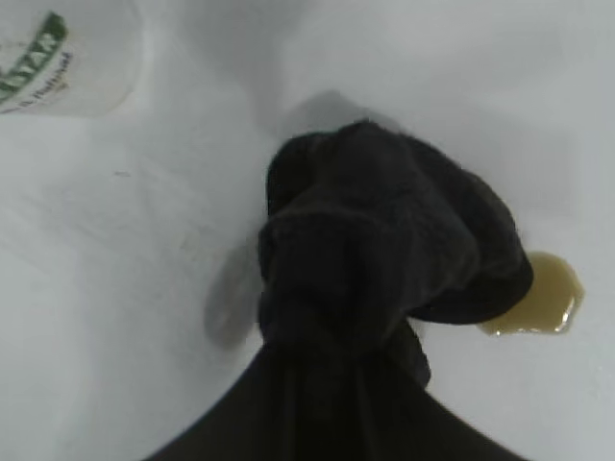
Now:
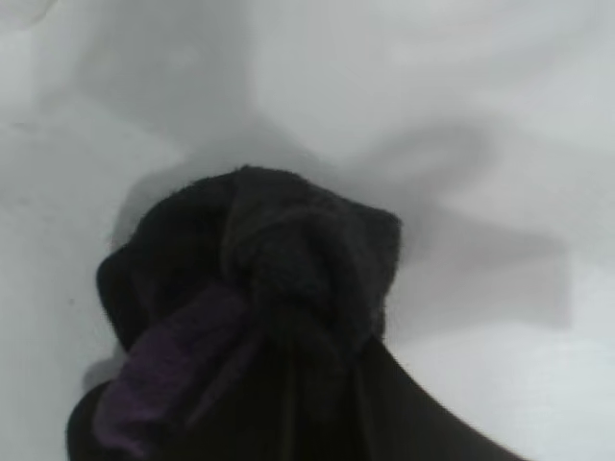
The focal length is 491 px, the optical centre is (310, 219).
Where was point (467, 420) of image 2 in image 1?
[472, 368]
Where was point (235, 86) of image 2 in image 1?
[258, 122]
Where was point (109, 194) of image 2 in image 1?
[173, 215]
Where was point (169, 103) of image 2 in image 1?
[211, 141]
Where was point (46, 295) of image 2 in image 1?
[134, 298]
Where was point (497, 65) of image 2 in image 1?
[454, 77]
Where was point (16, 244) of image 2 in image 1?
[111, 261]
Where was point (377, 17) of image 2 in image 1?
[357, 55]
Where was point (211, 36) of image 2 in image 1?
[237, 88]
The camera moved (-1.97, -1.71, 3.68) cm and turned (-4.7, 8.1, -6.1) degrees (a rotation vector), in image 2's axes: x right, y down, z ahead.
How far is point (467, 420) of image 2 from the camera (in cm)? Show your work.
Same point in image 1: (472, 368)
Lens distortion: small
Corrected for the turn = (472, 368) rotated by (4.7, -8.1, 6.1) degrees = (382, 333)
Disparity in y = 333 - 420 = -87 px
Pixels from centre = 333 - 219 = 114 px
Depth = (focal length × move down - pixels from centre × move ahead) / disparity = (491 × (-1.71) - 114 × 3.68) / (-87) = (-839.61 - 419.52) / (-87) = -1259.13 / (-87) = 14.5 cm
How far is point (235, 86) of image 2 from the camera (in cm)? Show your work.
Same point in image 1: (258, 122)
Lens distortion: small
Corrected for the turn = (258, 122) rotated by (4.7, -8.1, 6.1) degrees = (198, 67)
Disparity in x = 198 - 235 = -37 px
Pixels from centre = 198 - 310 = -112 px
Depth = (focal length × move right - pixels from centre × move ahead) / disparity = (491 × (-1.97) - (-112) × 3.68) / (-37) = (-967.27 - (-412.16)) / (-37) = -555.11 / (-37) = 15.0 cm
